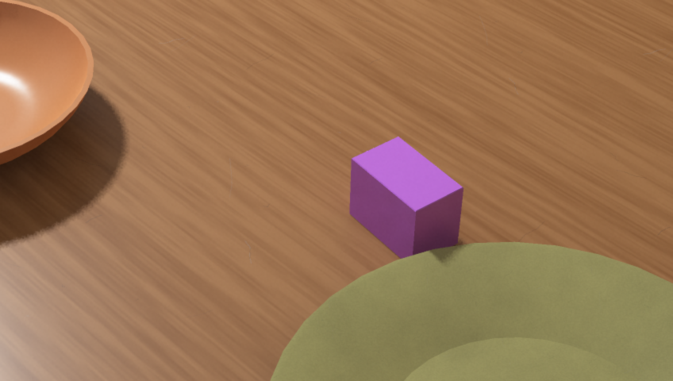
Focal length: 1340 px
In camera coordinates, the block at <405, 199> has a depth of 24.2 in.
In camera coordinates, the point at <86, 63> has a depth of 27.5 in.
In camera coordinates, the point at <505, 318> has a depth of 23.5 in.
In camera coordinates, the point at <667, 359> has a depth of 22.7 in.
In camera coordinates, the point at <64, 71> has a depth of 28.2 in.
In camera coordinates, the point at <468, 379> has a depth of 22.6 in.
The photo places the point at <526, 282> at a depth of 23.9 in.
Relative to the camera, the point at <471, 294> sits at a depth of 23.7 in.
